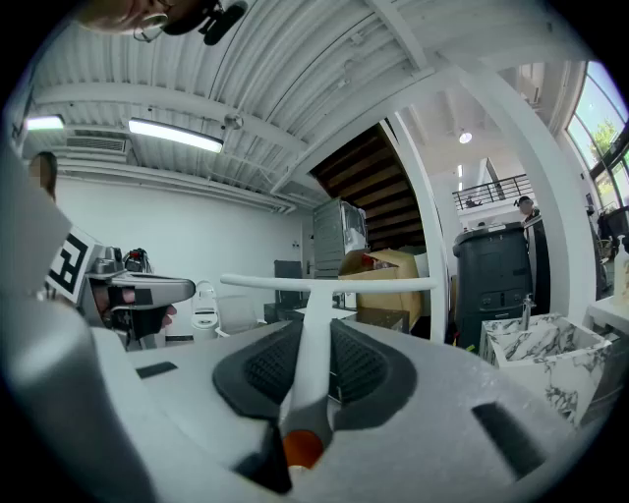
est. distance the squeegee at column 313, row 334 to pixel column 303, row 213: 3.72 meters
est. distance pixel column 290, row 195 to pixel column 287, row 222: 0.79 meters
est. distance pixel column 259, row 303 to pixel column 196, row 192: 2.33 meters
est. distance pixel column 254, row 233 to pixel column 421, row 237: 3.12 meters
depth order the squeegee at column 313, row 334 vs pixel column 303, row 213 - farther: pixel column 303, row 213
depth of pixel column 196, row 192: 2.06 meters
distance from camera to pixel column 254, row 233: 2.82 meters
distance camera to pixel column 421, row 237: 2.27 meters
